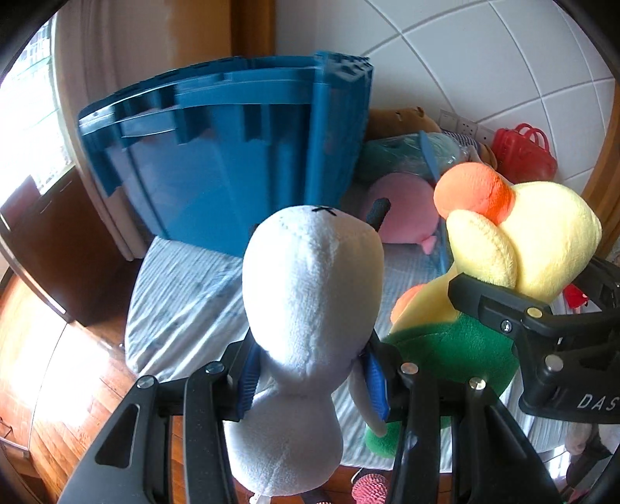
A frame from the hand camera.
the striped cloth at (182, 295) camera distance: 352 mm.
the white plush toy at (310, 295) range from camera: 84 mm.
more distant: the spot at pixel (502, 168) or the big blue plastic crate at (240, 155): The spot at pixel (502, 168).
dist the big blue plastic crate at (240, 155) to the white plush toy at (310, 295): 191 mm.
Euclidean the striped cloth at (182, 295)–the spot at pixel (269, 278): 330 mm.
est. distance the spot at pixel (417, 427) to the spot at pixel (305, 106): 206 mm.
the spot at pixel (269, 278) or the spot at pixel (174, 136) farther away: The spot at pixel (174, 136).
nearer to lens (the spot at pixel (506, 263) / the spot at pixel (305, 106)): The spot at pixel (506, 263).
